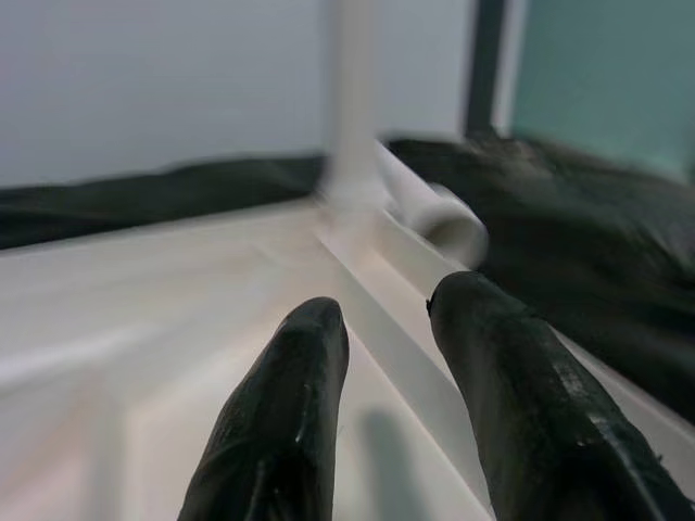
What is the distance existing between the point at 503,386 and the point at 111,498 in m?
0.158

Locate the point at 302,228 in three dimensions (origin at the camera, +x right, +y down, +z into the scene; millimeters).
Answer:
(-38, -22, 309)

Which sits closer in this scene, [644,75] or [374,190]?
[374,190]

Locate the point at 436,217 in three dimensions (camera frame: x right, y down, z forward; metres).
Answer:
(0.058, -0.031, 0.321)

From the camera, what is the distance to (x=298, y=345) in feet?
0.241

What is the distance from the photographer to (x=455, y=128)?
0.743m

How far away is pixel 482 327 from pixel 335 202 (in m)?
0.257

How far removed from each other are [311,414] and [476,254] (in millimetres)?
282

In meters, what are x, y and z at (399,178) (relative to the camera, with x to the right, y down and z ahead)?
(0.031, -0.060, 0.325)

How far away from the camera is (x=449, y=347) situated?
0.305 ft

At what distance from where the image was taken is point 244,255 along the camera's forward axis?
10.74 inches

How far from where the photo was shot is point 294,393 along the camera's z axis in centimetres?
6.3

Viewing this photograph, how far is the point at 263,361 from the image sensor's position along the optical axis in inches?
2.82

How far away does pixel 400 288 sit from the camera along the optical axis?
0.280 meters

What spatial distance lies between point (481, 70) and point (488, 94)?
0.143ft

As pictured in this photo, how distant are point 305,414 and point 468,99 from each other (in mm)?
758

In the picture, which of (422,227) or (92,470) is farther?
(422,227)

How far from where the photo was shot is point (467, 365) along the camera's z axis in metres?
0.081

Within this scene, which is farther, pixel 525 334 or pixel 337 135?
pixel 337 135

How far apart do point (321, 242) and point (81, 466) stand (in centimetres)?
18.1

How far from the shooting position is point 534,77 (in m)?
0.776

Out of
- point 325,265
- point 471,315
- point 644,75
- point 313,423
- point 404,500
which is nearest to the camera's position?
point 313,423

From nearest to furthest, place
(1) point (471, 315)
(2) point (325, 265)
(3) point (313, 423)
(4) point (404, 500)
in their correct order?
(3) point (313, 423), (1) point (471, 315), (4) point (404, 500), (2) point (325, 265)
